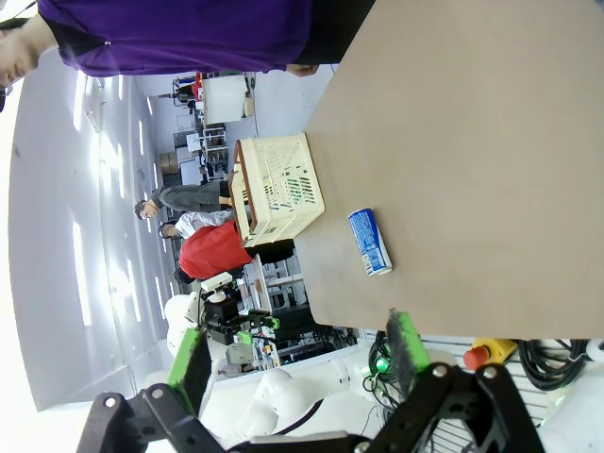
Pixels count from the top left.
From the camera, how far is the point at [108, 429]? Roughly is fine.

8 centimeters.

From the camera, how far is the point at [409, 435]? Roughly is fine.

7 centimeters.

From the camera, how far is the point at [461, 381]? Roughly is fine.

9 centimeters.

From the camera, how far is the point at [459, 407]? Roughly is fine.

9 centimeters.

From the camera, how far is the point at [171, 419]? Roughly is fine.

9 centimeters.

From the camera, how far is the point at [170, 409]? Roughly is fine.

9 centimeters.

